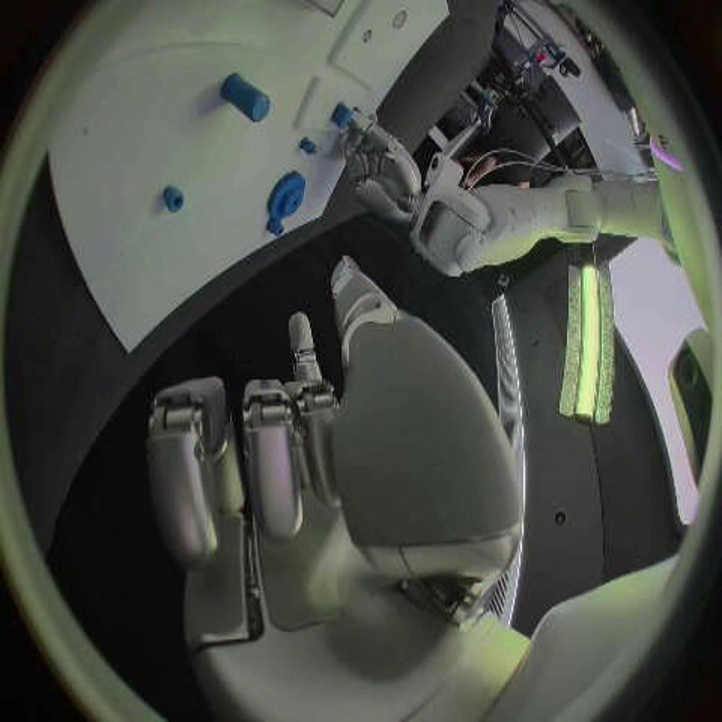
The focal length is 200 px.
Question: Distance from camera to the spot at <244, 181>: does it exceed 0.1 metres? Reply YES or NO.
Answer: YES

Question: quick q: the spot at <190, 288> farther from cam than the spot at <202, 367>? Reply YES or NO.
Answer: NO

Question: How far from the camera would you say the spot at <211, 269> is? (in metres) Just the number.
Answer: 0.207

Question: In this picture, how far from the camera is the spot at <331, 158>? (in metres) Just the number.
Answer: 0.250

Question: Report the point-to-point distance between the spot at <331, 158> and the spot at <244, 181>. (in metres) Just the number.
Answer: 0.158

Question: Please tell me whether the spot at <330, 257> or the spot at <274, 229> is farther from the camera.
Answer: spot at <330, 257>

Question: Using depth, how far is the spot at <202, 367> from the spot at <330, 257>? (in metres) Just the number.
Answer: 0.371

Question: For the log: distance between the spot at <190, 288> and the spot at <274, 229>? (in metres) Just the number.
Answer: 0.132

